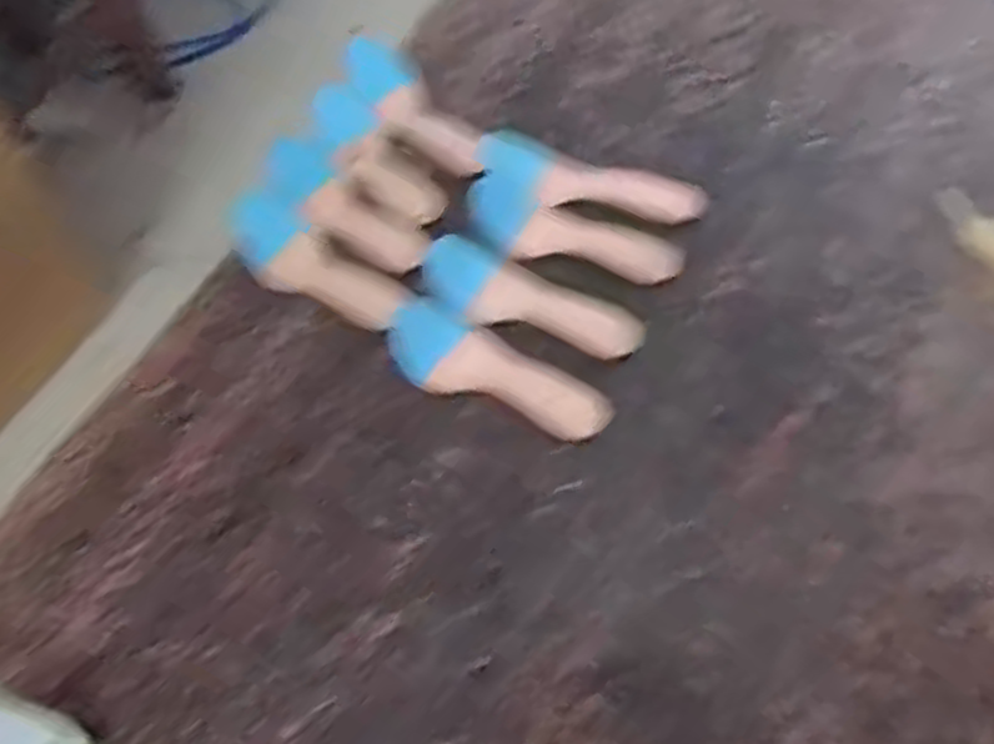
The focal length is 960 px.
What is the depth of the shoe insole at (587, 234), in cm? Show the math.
Opposite edges: (467, 203), (682, 270)
Actual span ~ 23.5 cm
Apparent span = sqrt((682 - 467)**2 + (270 - 203)**2) = 225 px
Distance from the camera = focal length * actual span / apparent span = 960 * 23.5 / 225 = 100.3 cm
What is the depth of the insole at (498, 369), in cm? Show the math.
Opposite edges: (390, 326), (595, 434)
Actual span ~ 21.9 cm
Apparent span = sqrt((595 - 390)**2 + (434 - 326)**2) = 232 px
Distance from the camera = focal length * actual span / apparent span = 960 * 21.9 / 232 = 90.6 cm
